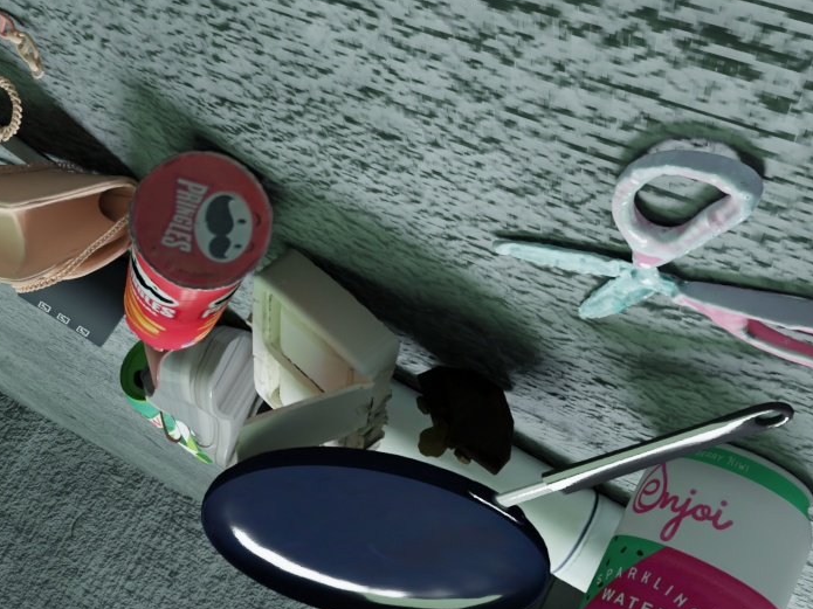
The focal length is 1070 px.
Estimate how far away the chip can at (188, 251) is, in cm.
65.0
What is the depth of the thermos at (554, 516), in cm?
74.7
